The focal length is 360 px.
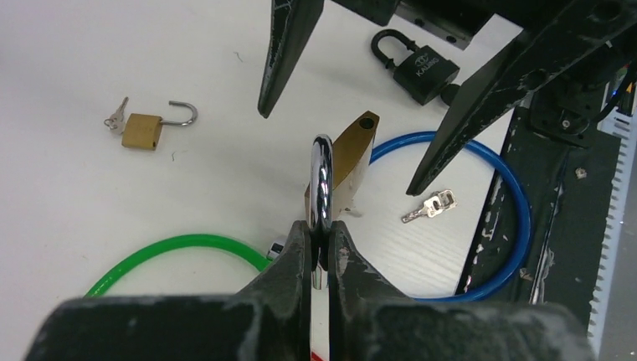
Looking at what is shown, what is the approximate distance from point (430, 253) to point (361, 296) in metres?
0.29

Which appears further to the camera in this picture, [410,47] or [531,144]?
[410,47]

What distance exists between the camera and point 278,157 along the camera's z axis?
37.2 cm

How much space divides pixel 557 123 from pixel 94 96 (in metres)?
0.50

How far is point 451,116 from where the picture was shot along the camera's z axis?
0.618ft

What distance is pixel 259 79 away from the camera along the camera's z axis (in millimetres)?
404

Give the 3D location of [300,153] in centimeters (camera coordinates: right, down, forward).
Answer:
(-1.8, -2.8, 37.4)

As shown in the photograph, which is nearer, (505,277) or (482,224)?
(505,277)

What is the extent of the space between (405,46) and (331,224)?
0.34 meters

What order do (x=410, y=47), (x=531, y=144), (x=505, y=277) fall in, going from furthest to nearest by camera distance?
(x=410, y=47) → (x=531, y=144) → (x=505, y=277)

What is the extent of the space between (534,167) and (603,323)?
156mm

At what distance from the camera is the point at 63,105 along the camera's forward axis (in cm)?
38.9

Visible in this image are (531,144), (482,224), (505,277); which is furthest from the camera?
(531,144)

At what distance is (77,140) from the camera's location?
0.38 metres

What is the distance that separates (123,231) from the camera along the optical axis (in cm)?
34.5

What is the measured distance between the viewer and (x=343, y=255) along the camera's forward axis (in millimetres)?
103

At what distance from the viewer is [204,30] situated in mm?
425

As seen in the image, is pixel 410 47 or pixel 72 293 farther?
pixel 410 47

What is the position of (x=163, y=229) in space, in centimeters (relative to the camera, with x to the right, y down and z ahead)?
(-14.7, 4.7, 34.7)

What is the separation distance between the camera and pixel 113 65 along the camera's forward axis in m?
0.41

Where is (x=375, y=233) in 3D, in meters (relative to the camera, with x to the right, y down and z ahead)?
(0.055, 0.051, 0.348)

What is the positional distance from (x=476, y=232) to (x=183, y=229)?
28.4 cm

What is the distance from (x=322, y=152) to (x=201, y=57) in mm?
338
